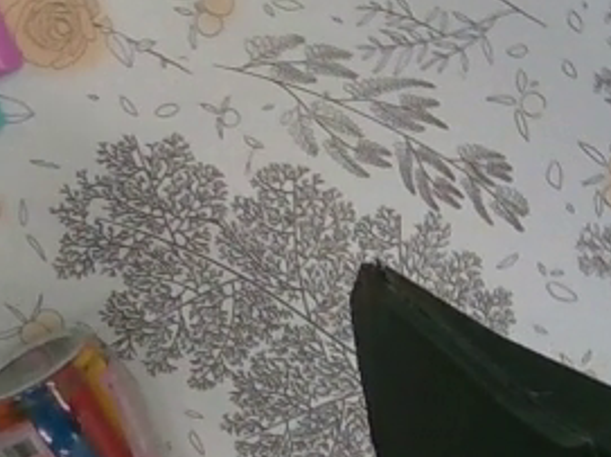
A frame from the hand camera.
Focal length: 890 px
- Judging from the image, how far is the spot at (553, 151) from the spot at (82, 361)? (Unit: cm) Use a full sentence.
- A string stretched from the spot at (553, 151) to the spot at (82, 361) would measure 16.4 centimetres.
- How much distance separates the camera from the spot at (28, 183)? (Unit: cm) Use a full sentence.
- The range from the camera to the spot at (28, 183) is 26.8 centimetres.
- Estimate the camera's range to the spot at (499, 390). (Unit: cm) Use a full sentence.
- In this image, the depth of the spot at (499, 390) is roughly 9.6 centimetres.
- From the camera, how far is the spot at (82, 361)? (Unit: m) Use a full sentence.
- Along the camera's viewing axis, the spot at (82, 361) is 0.246 metres out.
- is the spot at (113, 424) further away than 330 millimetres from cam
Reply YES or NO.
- NO.
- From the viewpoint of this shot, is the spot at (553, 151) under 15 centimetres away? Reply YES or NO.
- NO.
